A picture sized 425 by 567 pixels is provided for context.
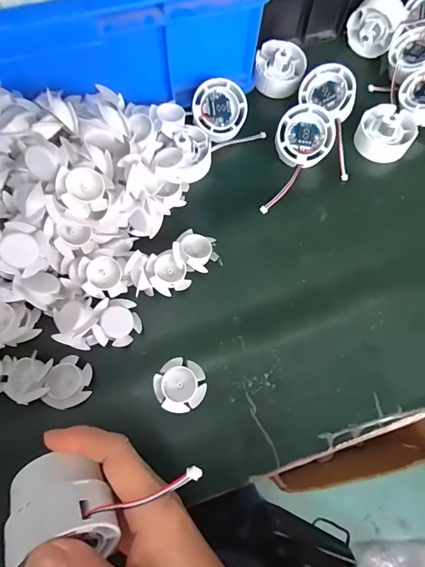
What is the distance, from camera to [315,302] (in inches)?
12.34

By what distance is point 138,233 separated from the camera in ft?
1.074

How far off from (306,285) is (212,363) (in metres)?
0.111

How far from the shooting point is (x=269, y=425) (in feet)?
0.921

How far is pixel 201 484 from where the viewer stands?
267mm

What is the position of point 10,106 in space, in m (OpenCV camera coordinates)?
(-0.166, -0.145, 0.286)

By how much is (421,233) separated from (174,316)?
0.247 m

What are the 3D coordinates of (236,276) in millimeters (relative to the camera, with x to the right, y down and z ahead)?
(22, -7, 320)

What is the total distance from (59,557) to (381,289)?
0.975 ft

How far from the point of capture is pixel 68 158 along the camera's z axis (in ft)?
0.879

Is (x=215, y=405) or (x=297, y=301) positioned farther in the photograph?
(x=297, y=301)

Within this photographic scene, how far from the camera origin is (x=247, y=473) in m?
0.268

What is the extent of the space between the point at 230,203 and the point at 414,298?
0.189 metres

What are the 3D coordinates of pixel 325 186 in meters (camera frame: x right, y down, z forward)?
(0.114, -0.097, 0.350)

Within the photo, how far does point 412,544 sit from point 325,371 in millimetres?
917

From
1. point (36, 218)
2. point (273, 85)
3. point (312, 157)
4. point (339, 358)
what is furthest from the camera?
point (273, 85)

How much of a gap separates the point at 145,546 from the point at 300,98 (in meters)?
0.397

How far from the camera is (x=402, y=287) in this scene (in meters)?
0.316

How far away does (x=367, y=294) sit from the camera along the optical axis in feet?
1.035

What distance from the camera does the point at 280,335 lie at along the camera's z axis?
303 millimetres

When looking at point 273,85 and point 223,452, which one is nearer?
point 223,452

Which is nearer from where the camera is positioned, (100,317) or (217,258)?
(100,317)

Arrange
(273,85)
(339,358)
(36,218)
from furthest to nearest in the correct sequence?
(273,85), (339,358), (36,218)
